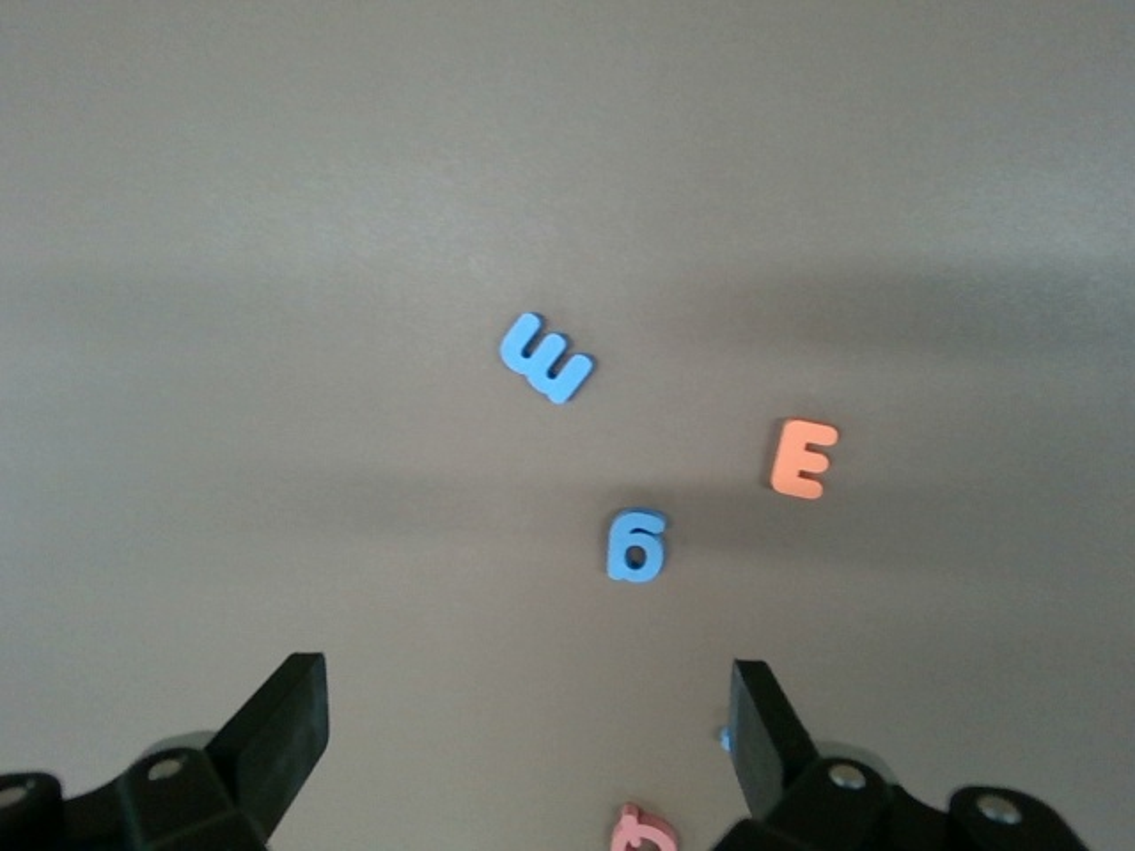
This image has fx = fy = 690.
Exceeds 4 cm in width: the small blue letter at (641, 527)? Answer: no
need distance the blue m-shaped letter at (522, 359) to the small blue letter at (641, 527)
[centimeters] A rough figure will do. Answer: 9 cm
